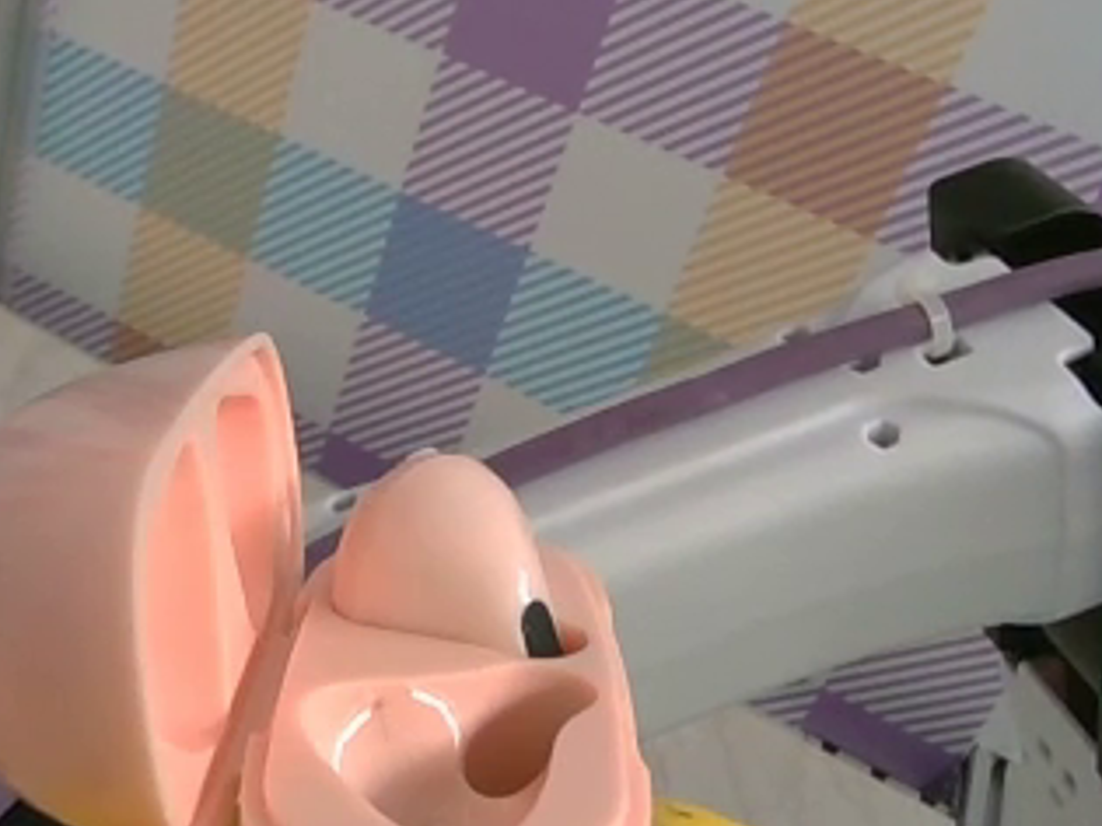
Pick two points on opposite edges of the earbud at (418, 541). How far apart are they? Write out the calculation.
Physical size ≈ 1.3 cm
Edge pixels: (349, 527), (541, 567)
Size in the image = √((541 − 349)² + (567 − 527)²) = 196 px
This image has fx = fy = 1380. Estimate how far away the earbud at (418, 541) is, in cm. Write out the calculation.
Depth = focal length × physical size ÷ size in the image = 1380 × 1.3 ÷ 196 = 9.2 cm
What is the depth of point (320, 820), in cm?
6.6
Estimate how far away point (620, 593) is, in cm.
23.8
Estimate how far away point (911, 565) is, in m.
0.247
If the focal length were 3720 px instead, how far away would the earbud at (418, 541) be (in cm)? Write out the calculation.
Depth = focal length × physical size ÷ size in the image = 3720 × 1.3 ÷ 196 = 24.7 cm
